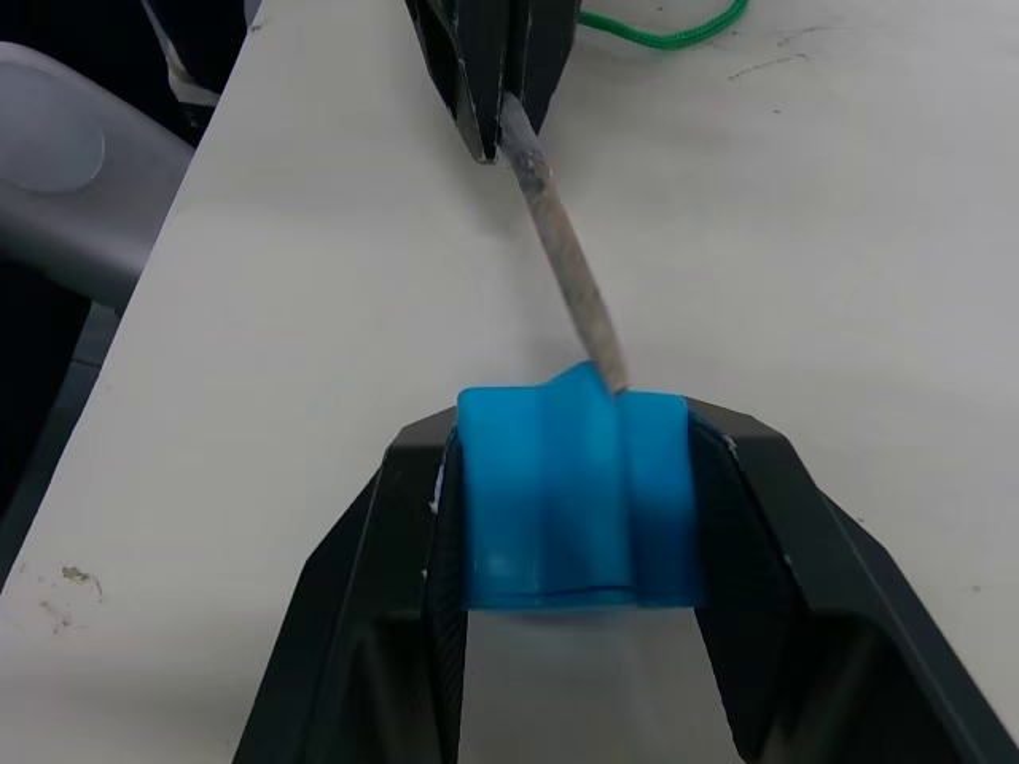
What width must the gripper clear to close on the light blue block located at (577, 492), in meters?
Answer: 0.029
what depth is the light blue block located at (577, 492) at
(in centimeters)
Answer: 7.6
